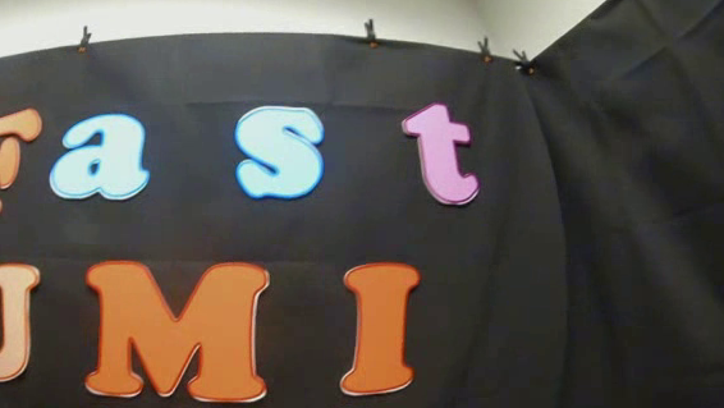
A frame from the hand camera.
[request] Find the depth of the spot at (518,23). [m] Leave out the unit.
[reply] 1.507
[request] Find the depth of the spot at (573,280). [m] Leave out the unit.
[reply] 0.966
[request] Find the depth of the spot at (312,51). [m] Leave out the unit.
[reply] 1.021
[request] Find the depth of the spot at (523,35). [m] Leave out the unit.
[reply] 1.493
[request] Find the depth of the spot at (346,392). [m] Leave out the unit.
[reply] 0.753
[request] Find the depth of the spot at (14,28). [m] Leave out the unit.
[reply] 0.968
